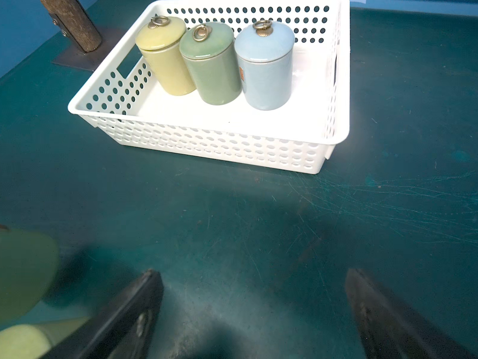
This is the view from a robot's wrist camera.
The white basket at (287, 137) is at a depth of 0.210 metres.
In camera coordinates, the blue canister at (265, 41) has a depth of 0.260 metres.
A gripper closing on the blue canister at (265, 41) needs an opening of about 0.075 metres.
